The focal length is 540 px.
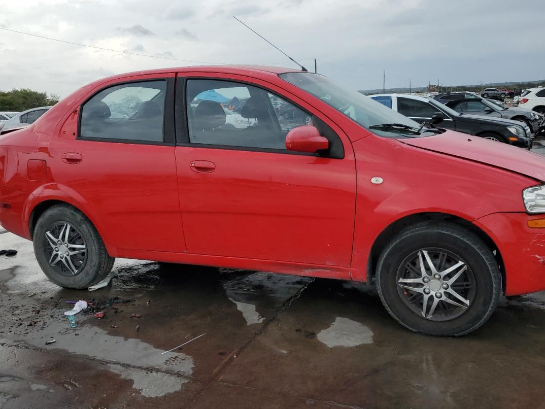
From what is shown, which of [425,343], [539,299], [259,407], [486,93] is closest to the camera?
[259,407]

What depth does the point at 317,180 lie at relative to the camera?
351 cm

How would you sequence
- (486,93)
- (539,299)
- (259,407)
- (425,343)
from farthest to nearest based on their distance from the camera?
(486,93), (539,299), (425,343), (259,407)

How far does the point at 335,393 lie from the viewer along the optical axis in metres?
2.90

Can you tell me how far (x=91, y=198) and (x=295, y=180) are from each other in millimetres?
1734

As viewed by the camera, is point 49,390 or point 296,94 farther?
point 296,94

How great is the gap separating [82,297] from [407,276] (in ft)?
8.81

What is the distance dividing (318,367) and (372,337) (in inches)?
20.4

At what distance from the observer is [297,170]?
357 centimetres

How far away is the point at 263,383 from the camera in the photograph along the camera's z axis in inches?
119

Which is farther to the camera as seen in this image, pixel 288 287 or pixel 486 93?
pixel 486 93

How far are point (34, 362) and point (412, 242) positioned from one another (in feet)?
8.13

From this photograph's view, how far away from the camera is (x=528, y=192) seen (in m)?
3.19

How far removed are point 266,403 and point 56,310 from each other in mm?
2193

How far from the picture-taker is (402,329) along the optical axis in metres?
3.62

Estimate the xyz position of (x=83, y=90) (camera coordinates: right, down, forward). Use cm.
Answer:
(-156, -95, 449)

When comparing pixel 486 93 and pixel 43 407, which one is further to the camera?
pixel 486 93

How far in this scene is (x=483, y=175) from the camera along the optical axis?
3242 millimetres

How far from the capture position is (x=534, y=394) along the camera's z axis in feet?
9.21

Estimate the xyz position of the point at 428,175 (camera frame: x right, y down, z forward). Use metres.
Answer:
(0.97, -0.18, 3.31)

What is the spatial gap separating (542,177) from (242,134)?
6.50 feet

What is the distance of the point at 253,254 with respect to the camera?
384cm

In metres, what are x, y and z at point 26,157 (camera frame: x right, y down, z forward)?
(-2.04, -0.39, 4.52)
